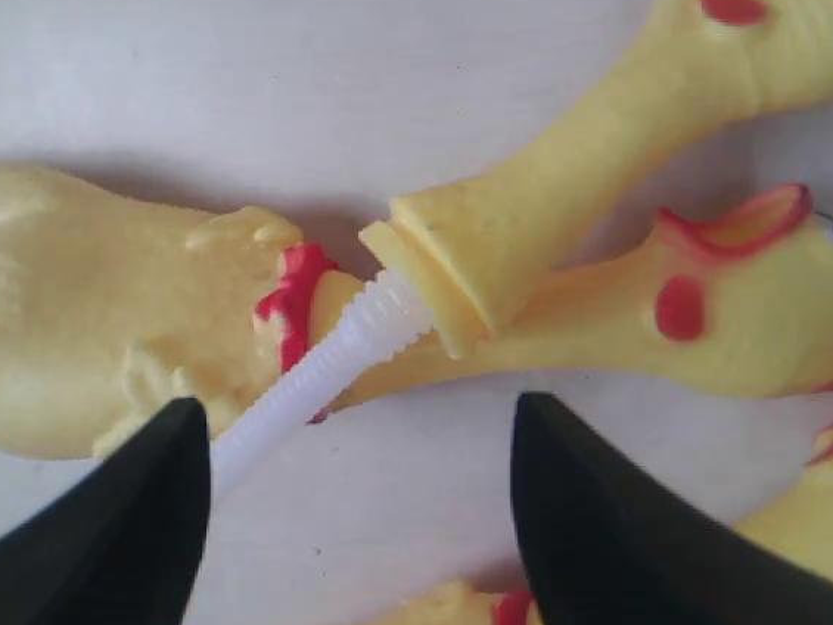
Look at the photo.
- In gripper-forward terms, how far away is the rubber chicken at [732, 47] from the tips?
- approx. 7.1cm
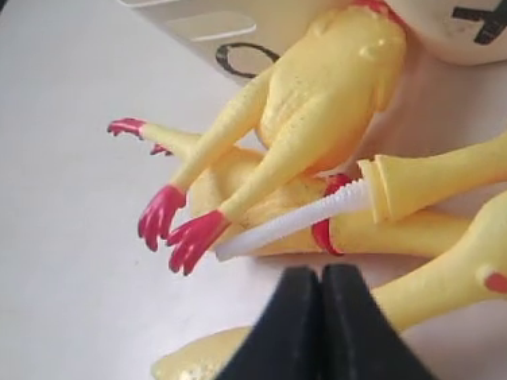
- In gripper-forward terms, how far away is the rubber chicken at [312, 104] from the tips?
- approx. 30.1cm
